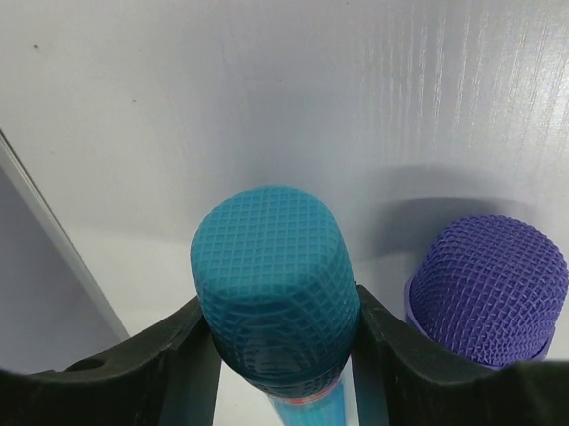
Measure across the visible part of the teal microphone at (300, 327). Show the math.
Real size ≈ 4.0 cm
Edge pixels: (217, 348), (357, 313)
Size in the image = √((357 - 217)² + (348 - 313)²) = 144 px
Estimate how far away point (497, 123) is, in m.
0.120
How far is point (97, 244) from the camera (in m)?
0.181
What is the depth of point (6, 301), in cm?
19.6
